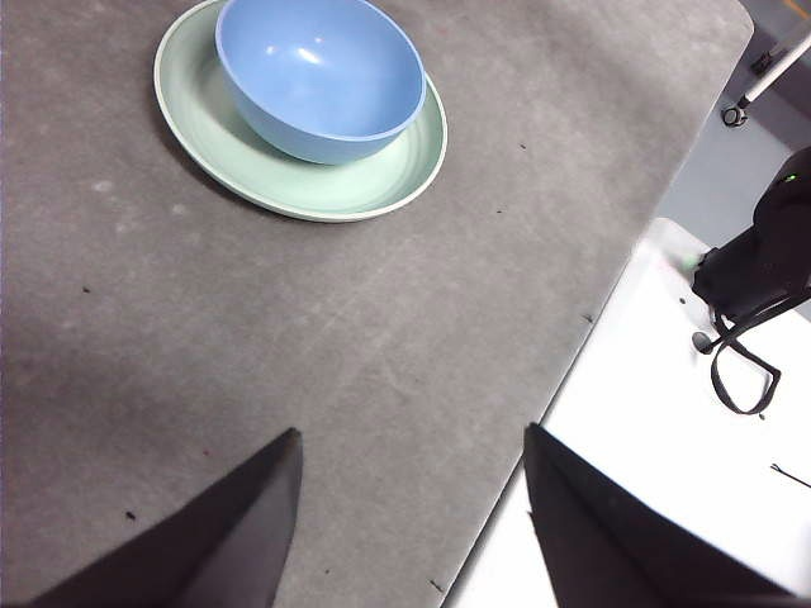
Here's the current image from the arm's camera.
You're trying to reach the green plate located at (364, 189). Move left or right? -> left
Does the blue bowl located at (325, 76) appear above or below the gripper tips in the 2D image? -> above
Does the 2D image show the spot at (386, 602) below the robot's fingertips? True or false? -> true
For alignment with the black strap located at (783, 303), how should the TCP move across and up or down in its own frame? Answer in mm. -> 270 mm to the right, 77 mm down
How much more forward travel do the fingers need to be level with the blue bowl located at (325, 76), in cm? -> 35.9 cm
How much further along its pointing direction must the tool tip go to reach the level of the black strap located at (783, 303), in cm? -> 29.4 cm
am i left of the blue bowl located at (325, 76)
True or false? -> false
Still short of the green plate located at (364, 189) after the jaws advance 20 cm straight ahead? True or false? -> true
